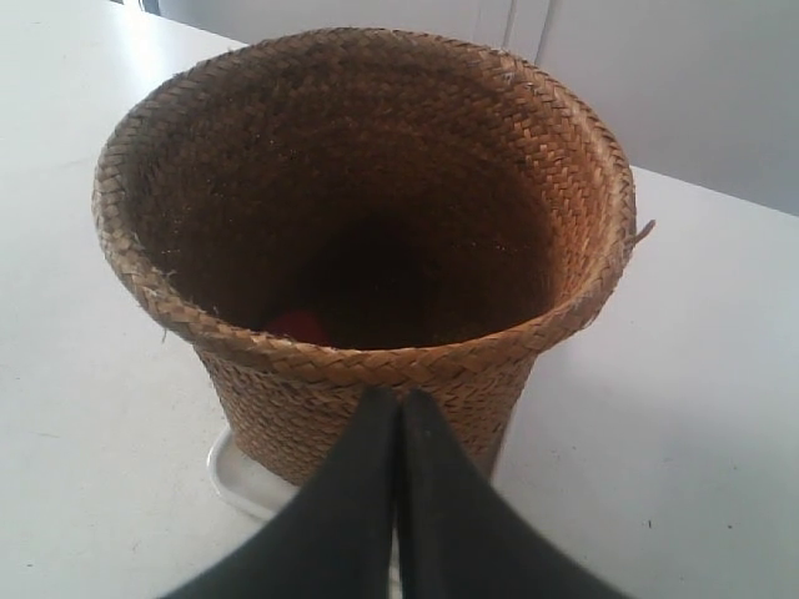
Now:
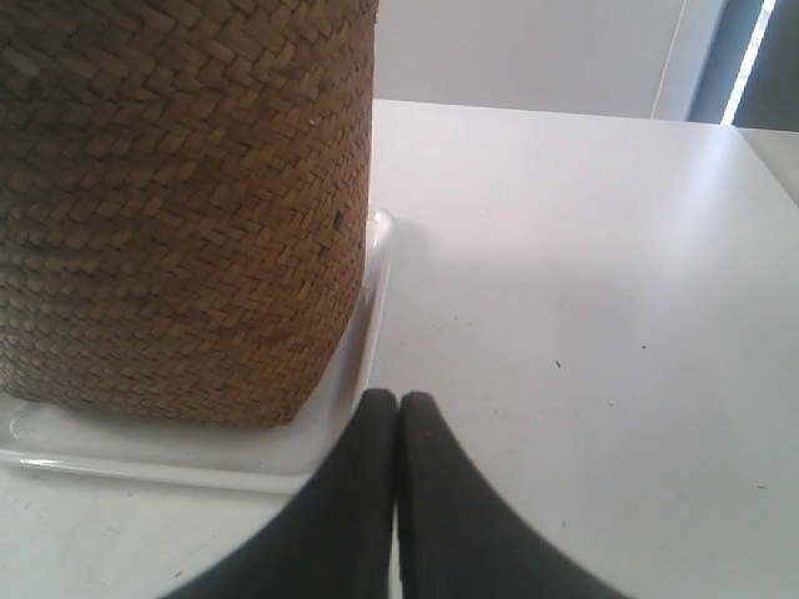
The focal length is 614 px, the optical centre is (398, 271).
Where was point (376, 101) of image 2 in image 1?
hidden
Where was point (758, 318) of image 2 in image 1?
out of view
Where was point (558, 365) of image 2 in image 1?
[650, 525]
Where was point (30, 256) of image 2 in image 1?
[288, 435]
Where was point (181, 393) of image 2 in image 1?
hidden
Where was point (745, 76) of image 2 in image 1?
out of view
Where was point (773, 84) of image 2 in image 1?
out of view
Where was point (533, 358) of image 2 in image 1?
[630, 512]
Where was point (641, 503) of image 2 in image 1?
out of view
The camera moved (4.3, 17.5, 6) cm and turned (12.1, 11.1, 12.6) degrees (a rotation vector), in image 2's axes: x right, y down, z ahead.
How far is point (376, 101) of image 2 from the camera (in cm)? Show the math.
In image 1: hidden, so can't triangulate
Estimated depth ~ 70.4 cm
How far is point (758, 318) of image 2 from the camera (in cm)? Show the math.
In image 1: out of view, so can't triangulate
Estimated depth ~ 38.4 cm
